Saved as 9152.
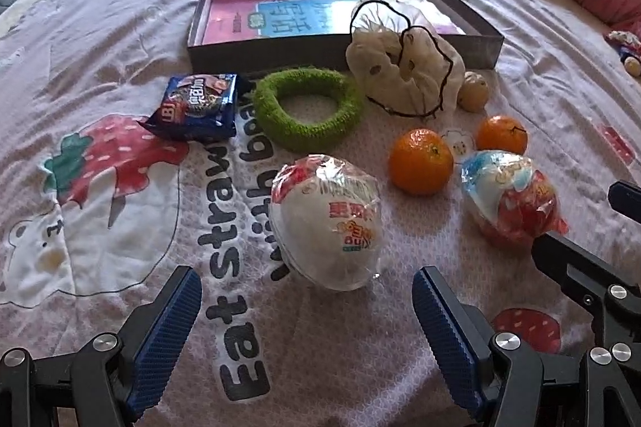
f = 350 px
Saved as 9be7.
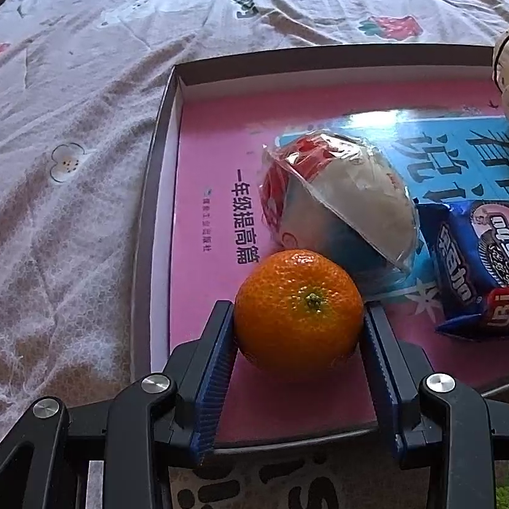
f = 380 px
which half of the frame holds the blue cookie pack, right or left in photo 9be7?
right

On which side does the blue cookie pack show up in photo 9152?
left

